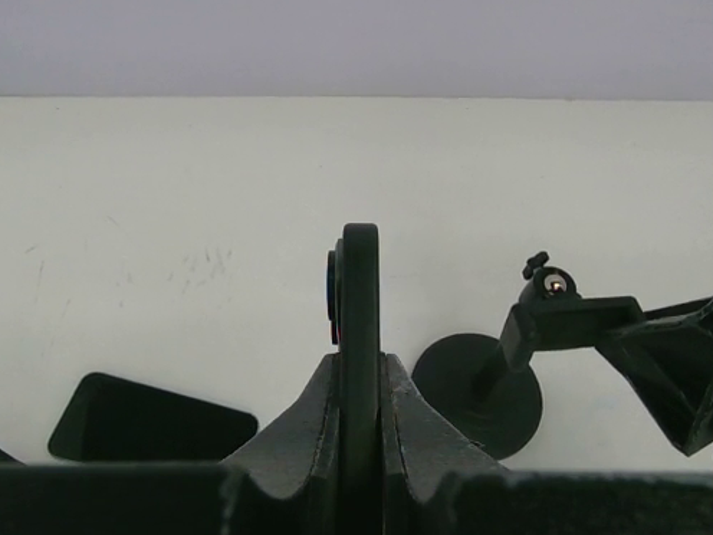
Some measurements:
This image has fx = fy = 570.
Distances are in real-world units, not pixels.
Report the point-to-point distance between pixel <20, 315> and pixel <237, 46>. Tell me briefly.
Around 13.5 inches.
Report the point-to-point distance between pixel <552, 3> and pixel <551, 394>. Tell me briefly.
Around 16.2 inches.
Report the point-to-point distance between pixel <531, 189> and pixel <291, 416>. Tell me briefly.
Around 22.2 inches.
Compute the depth difference, pixel <270, 147> minus pixel <20, 315>. Tell me briefly.
Depth difference is 5.4 inches.
